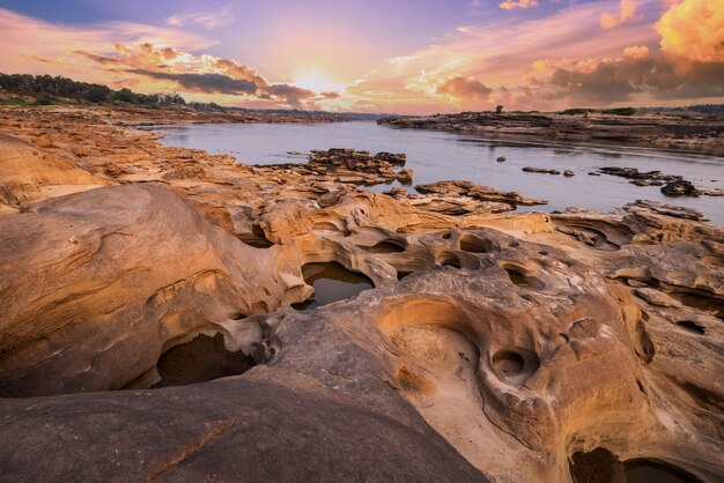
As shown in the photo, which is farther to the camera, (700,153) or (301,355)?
(700,153)

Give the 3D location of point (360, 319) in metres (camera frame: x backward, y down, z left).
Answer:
(-7.53, 1.68, 0.04)

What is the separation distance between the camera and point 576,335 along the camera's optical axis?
23.9 ft

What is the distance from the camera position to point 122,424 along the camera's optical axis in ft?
8.80

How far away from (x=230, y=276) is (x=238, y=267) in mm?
859

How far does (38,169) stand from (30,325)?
942cm

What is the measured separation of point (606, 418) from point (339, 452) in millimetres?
6548

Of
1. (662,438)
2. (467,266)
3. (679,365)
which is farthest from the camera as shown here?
(467,266)

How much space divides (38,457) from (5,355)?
4297 mm

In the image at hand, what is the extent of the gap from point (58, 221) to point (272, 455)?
5853mm

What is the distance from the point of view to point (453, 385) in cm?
725

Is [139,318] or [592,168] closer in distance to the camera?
[139,318]

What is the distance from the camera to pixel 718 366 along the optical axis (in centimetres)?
836

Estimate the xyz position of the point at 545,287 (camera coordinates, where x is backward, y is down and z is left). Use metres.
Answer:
(-9.48, 1.24, -4.97)

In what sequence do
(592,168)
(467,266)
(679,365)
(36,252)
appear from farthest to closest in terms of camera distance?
(592,168) > (467,266) > (679,365) > (36,252)

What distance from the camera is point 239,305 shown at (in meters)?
9.39

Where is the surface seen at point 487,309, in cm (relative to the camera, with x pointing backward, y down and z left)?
(-825, 160, -296)

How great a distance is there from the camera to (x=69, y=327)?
5.97m

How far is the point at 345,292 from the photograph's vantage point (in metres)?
12.8

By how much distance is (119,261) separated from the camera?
6.52 m

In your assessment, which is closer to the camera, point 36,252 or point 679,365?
point 36,252

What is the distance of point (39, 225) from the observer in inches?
224

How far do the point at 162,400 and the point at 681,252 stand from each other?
18.2 meters
